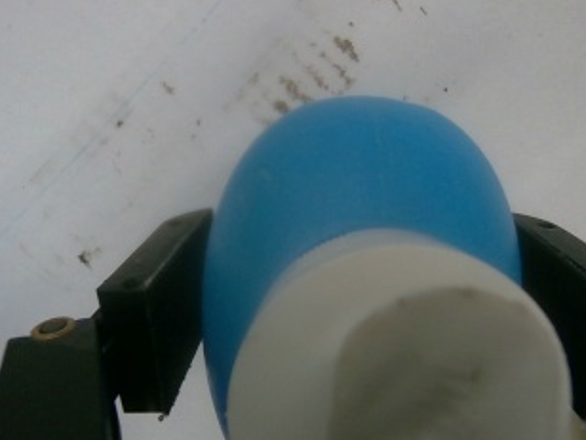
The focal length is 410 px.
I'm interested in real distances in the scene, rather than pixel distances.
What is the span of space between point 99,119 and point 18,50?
0.053m

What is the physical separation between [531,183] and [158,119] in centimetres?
20.2

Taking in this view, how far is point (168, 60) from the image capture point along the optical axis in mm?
217

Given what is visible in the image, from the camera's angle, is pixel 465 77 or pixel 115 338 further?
pixel 465 77

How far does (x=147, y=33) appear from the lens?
21.6 cm

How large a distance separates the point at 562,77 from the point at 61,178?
0.271m

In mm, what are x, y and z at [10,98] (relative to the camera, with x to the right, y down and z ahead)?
(-147, -64, 222)

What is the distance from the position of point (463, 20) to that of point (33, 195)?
9.64 inches

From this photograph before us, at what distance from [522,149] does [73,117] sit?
0.239m

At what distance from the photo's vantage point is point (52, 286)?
0.233 meters

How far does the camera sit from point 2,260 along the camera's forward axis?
0.232 meters

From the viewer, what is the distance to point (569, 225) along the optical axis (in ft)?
0.717

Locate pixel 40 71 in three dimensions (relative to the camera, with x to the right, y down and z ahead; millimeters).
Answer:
(-130, -77, 220)

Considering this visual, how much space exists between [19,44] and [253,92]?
0.122 metres

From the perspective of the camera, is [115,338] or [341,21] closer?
[115,338]

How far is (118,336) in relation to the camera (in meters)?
0.071

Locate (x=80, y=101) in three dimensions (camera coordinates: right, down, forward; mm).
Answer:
(-110, -62, 221)

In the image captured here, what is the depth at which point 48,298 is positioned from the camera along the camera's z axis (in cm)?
23.4

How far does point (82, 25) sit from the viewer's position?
0.217 m

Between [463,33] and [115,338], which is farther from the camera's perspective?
[463,33]

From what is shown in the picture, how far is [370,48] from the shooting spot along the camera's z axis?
0.697 feet
